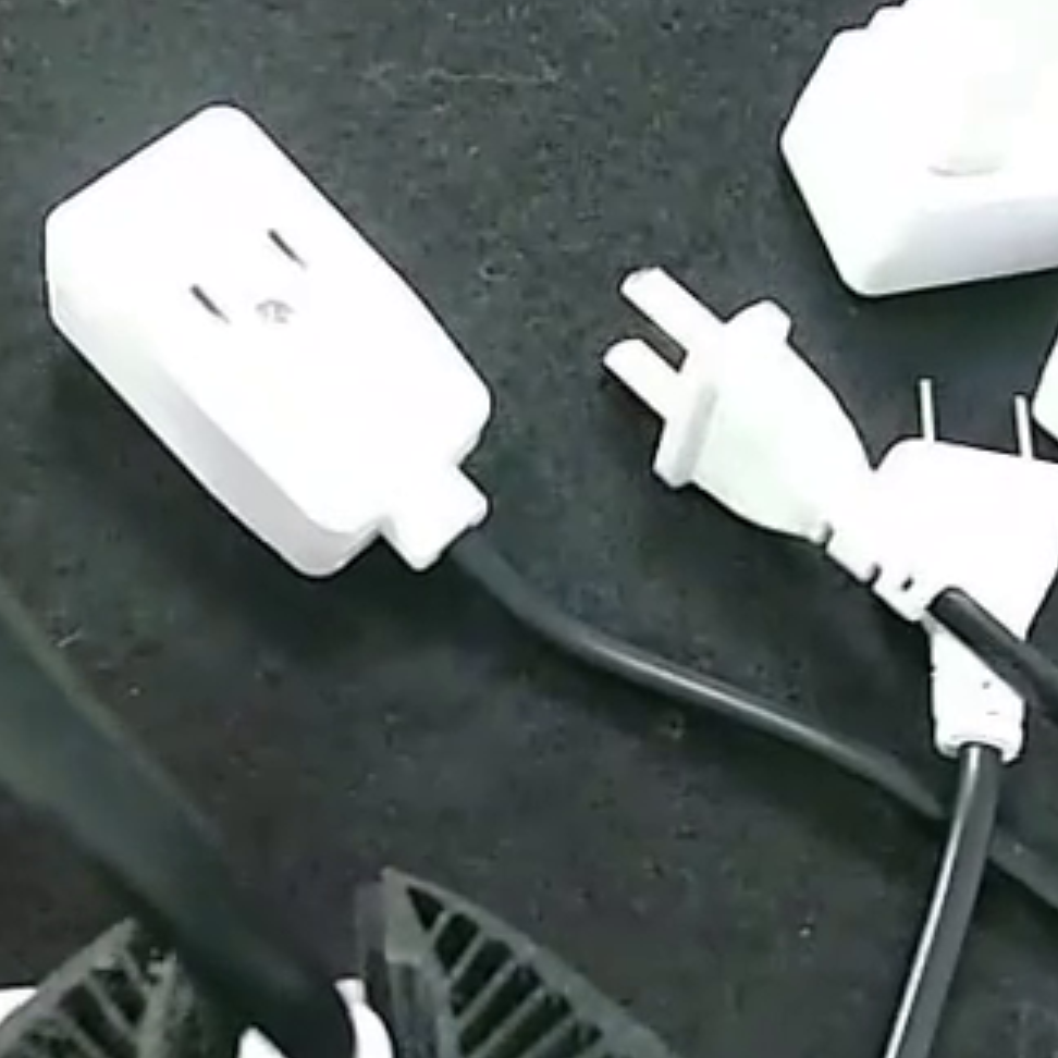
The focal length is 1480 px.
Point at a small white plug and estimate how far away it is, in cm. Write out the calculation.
Position in the image: (759, 432)
Endpoints: (696, 485), (778, 308)
Size in the image = sqrt((778 - 696)**2 + (485 - 308)**2) = 195 px
True size ~ 2.3 cm
Depth = focal length * true size / size in the image = 1480 * 2.3 / 195 = 17.5 cm
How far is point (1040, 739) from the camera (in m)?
0.181
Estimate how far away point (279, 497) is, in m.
0.166
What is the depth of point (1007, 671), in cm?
16.8
